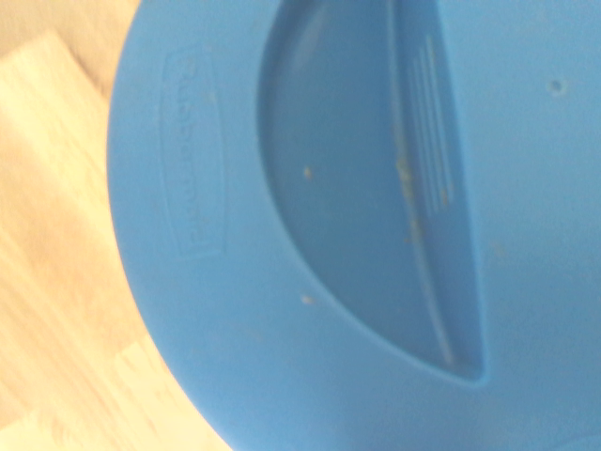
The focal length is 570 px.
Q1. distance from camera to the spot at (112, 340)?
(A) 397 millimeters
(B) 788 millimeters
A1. (A)

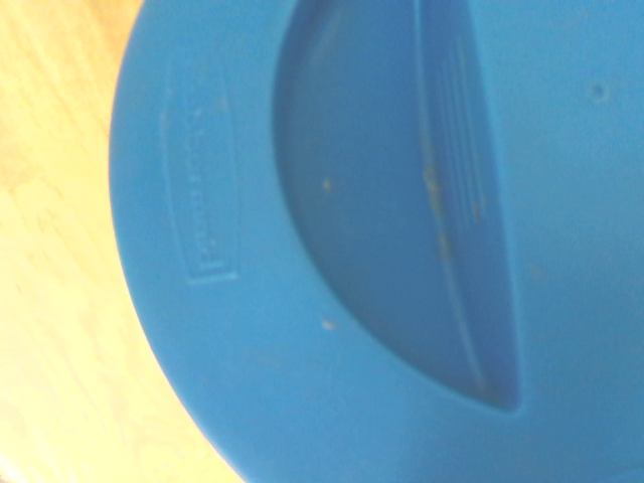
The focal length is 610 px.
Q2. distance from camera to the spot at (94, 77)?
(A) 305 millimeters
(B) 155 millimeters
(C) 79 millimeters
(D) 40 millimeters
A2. (A)

